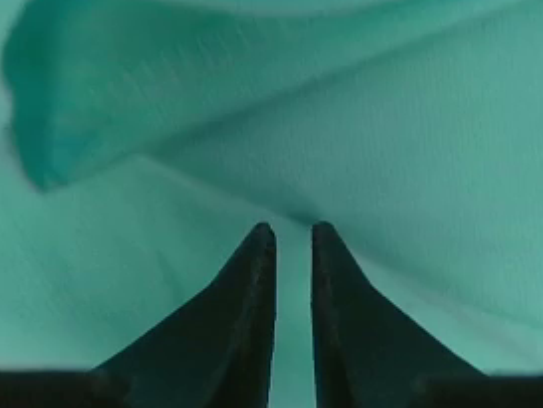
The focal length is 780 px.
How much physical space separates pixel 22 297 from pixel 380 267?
0.252 feet

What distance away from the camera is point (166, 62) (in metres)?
0.143

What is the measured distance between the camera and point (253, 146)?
0.154m

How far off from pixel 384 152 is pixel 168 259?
0.050 meters

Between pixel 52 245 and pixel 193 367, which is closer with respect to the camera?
pixel 193 367

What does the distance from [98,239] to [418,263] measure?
0.219ft

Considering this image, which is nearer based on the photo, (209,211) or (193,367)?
(193,367)

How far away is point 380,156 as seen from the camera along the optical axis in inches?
6.07

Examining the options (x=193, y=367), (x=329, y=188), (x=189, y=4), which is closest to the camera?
(x=193, y=367)

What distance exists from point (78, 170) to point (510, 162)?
0.084 meters

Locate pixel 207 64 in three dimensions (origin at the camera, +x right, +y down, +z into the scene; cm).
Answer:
(-1.2, -2.6, 14.2)

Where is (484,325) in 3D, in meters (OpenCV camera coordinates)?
(0.045, 0.026, 0.167)

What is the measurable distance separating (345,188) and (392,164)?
0.42 inches

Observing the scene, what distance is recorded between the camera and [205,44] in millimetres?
141

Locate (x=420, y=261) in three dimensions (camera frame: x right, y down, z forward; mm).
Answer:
(31, 12, 162)

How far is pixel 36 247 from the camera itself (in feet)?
0.550

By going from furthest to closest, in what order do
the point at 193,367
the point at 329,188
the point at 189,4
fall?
the point at 329,188, the point at 189,4, the point at 193,367

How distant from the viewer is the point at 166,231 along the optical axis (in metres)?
0.163

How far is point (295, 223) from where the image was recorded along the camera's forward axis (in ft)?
0.526

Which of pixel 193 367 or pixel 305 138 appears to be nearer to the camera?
pixel 193 367

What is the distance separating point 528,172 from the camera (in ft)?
0.505

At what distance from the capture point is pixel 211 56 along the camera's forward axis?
0.141 metres

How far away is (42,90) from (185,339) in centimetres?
7.2
